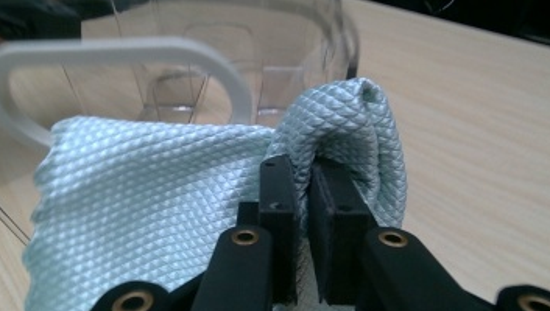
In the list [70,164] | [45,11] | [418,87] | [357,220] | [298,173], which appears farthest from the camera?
[418,87]

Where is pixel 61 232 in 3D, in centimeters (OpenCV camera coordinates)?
(-7.2, 2.6, 11.2)

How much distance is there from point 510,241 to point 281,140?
17.3 centimetres

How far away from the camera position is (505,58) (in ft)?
1.210

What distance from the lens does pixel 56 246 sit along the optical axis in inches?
4.32

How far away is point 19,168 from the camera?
24.8cm

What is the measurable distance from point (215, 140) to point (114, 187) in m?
0.041

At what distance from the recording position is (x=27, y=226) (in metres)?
0.208

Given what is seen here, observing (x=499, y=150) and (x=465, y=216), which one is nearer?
(x=465, y=216)

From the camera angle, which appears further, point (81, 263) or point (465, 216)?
point (465, 216)

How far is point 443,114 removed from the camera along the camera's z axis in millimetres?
293

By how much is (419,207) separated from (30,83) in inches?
15.22

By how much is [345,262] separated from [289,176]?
25 millimetres

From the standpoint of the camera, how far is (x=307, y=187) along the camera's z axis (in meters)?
0.096

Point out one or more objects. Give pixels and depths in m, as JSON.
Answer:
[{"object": "cloth", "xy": [170, 206], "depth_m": 0.123}]

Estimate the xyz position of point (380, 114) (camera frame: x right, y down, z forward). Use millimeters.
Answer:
(29, -11, 95)

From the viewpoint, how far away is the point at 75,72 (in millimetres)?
359

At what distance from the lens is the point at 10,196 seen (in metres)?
0.227
